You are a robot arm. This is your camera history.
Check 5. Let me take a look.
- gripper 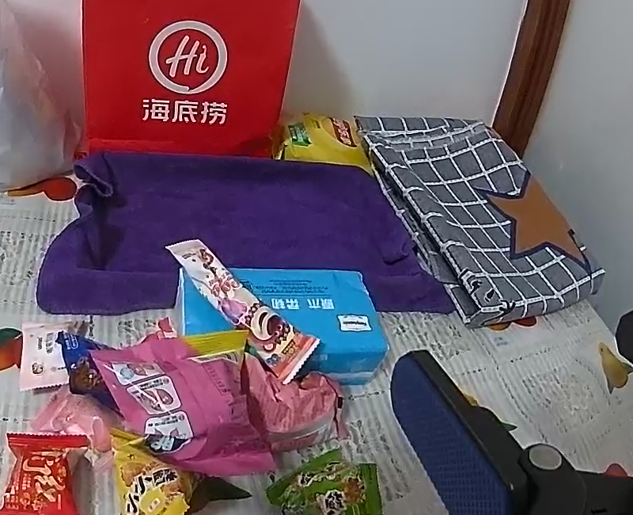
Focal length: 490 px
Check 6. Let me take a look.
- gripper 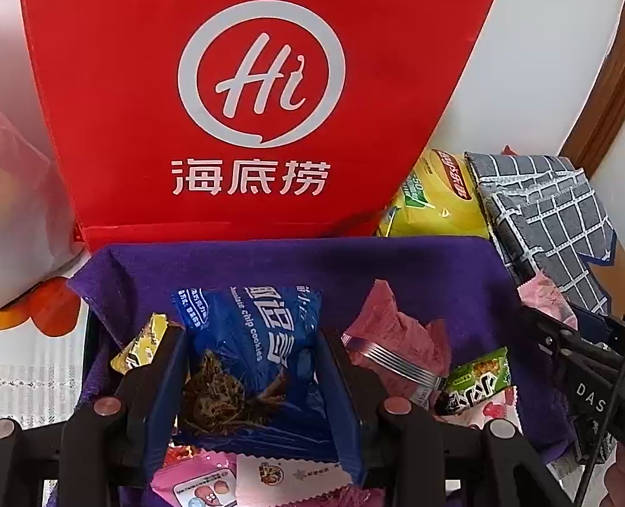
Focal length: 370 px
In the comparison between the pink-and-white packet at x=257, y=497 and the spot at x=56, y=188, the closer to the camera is the pink-and-white packet at x=257, y=497.
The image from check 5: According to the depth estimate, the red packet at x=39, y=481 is 23.9 cm from the camera.
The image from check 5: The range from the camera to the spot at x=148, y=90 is 48.4 cm.
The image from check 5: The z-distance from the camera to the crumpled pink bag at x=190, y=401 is 25.3 cm.
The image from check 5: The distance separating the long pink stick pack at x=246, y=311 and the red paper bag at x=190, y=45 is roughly 30.3 cm.
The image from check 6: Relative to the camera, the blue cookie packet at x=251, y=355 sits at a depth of 10.2 cm.
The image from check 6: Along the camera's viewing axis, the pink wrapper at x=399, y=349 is 20.2 cm out.
